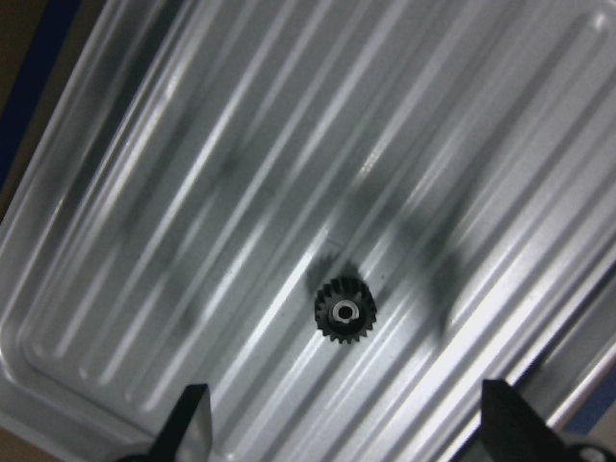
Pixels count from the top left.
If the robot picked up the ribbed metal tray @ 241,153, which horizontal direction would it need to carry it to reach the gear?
Right
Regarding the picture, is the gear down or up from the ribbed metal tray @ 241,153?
Down
